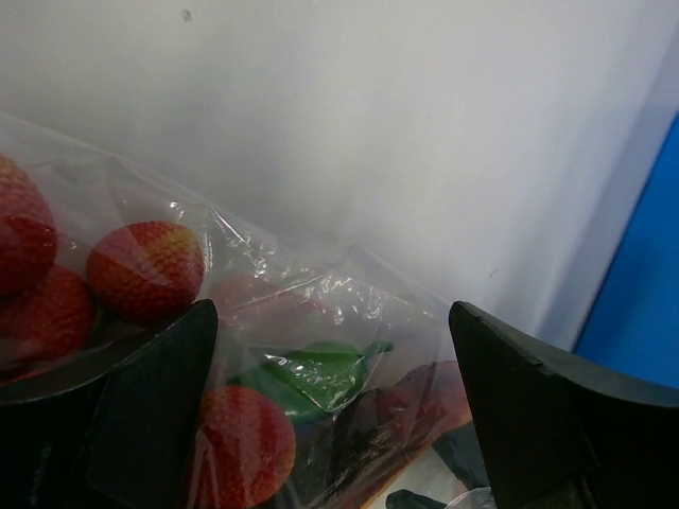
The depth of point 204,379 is 13.3 centimetres.
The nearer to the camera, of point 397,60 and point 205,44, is point 205,44.
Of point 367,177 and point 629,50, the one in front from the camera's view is point 367,177.
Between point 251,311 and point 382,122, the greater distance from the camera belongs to point 382,122.
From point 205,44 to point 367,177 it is 9.3 centimetres.
